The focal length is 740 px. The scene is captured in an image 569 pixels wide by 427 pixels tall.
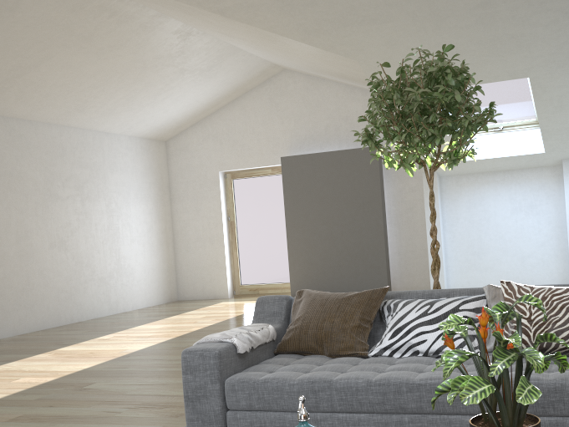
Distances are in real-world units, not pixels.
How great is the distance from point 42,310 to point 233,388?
23.9ft

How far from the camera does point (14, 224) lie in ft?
31.5

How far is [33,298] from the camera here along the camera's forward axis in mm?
9778

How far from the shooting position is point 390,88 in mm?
4150

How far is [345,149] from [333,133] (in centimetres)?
32

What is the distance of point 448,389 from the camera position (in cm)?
202

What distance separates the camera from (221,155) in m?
12.6

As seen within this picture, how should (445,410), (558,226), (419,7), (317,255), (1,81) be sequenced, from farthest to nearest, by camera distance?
(317,255), (558,226), (1,81), (419,7), (445,410)

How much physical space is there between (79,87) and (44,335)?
3.17 meters

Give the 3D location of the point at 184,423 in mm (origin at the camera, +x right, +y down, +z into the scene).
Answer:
(-568, 1191, 4204)

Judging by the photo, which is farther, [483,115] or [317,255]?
[317,255]

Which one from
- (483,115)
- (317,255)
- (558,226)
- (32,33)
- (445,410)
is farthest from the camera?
(317,255)

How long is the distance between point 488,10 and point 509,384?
556 cm

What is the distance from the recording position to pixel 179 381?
18.0ft

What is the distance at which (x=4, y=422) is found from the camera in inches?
182

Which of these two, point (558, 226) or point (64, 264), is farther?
point (64, 264)

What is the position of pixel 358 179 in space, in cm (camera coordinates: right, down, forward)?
(114, -52, 1132)

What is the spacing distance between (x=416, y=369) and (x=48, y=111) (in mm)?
8042

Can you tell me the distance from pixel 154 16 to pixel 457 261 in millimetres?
5106

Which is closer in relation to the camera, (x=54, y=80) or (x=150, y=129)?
(x=54, y=80)

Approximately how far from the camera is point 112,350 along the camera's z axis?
291 inches

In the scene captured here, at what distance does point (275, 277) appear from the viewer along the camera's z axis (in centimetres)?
1246

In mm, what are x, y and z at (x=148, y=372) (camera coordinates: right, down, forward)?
(-1092, 1277, 5979)
